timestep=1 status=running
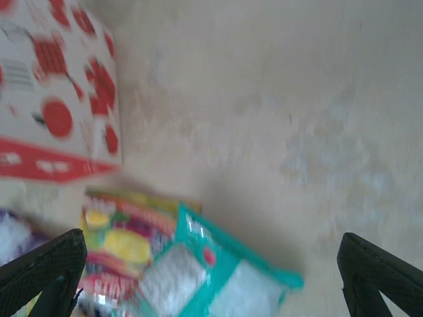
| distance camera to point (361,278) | 3.2 inches. |
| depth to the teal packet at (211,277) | 8.9 inches. |
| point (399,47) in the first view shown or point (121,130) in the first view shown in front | Point (399,47) in the first view shown. |
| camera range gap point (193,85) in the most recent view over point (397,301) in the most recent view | 10.4 inches. |
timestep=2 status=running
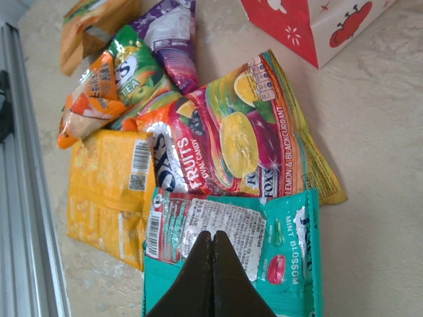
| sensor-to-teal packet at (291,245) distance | 6.1 inches. |
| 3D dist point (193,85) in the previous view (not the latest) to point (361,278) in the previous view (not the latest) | 11.3 inches. |
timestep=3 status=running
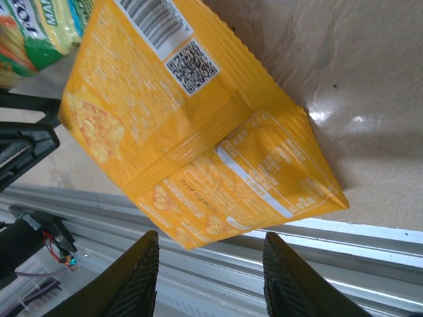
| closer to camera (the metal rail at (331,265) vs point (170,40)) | Point (170,40). |
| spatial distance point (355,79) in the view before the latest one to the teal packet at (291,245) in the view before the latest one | 6.0 inches. |
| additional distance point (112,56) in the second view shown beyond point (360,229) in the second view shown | 4.5 inches. |
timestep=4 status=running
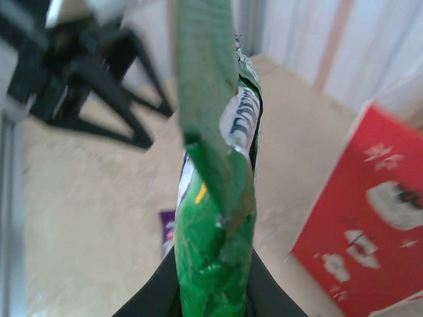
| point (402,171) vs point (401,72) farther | Point (401,72). |
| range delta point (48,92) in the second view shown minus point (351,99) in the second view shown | 9.7 inches. |
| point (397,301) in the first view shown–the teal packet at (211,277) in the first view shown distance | 7.2 inches. |
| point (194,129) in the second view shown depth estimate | 8.9 inches. |
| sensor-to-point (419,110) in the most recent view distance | 11.2 inches. |
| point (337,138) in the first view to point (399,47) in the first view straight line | 4.4 inches. |
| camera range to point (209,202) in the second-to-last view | 5.2 inches. |
